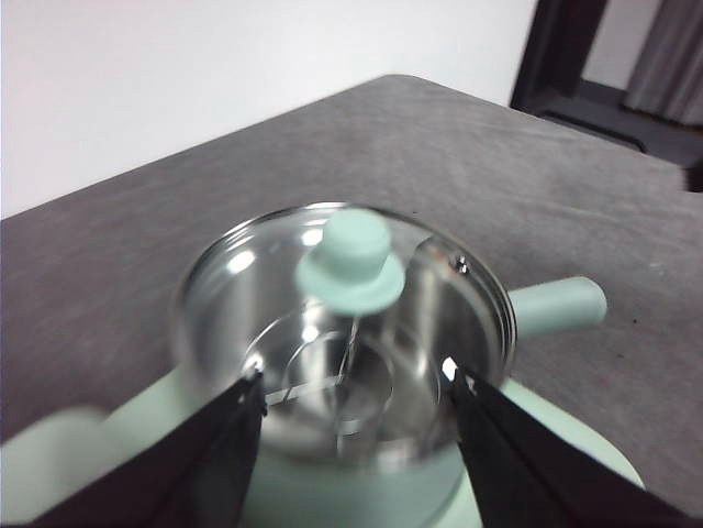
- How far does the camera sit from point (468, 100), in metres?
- ~0.833 m
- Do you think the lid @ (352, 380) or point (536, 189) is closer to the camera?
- The lid @ (352, 380)
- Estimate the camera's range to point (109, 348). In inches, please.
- ~15.1 in
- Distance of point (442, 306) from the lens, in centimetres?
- ~25.2 cm
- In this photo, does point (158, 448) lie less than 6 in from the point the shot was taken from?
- Yes
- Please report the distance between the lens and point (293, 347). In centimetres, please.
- ~23.7 cm
